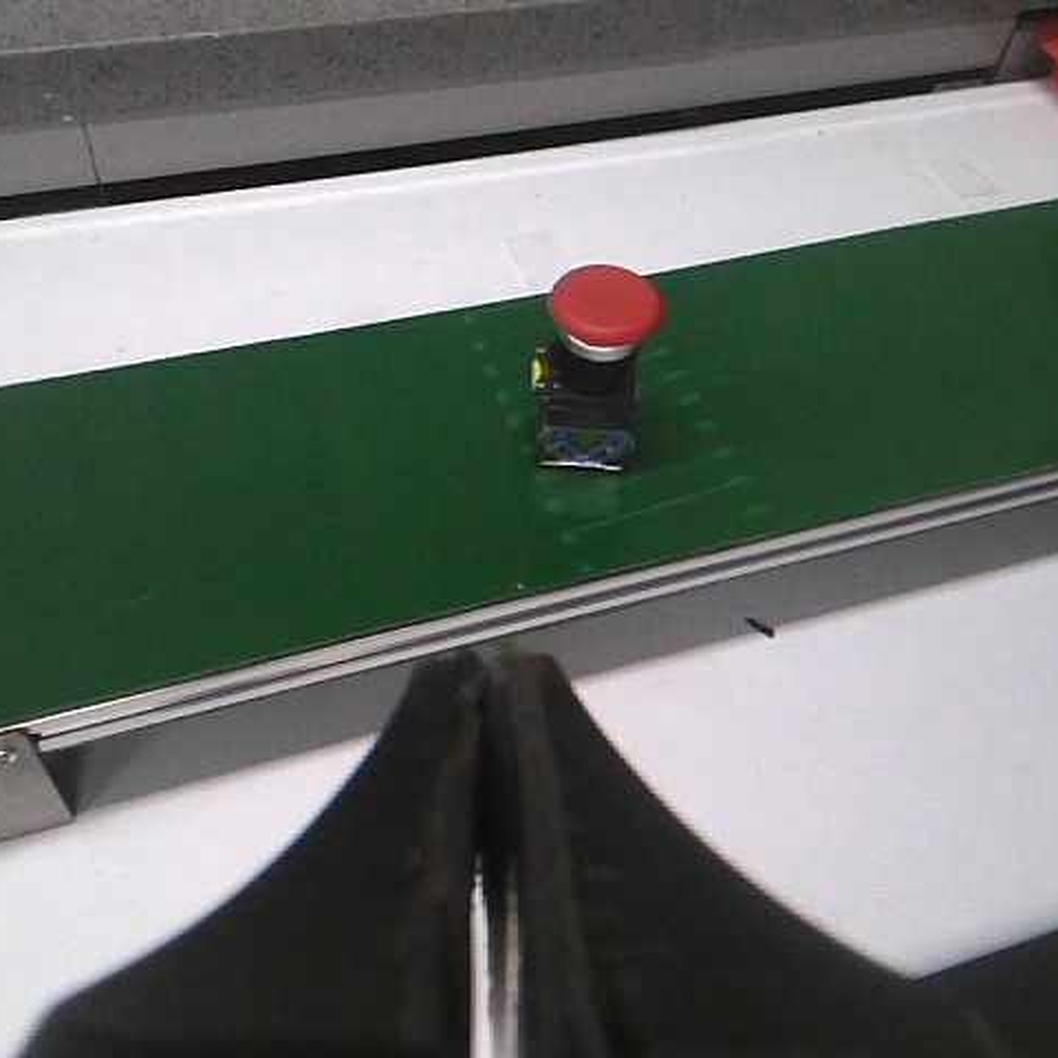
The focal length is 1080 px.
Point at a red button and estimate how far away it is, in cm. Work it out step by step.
Location: (602, 303)
Edges: (549, 305), (662, 305)
Span in pixels = 662 - 549 = 113 px
True span: about 3.8 cm
Distance from the camera = focal length * true span / span in pixels = 1080 * 3.8 / 113 = 36.3 cm
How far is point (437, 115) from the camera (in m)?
0.624
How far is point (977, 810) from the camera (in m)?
0.404
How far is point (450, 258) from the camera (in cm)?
59.3
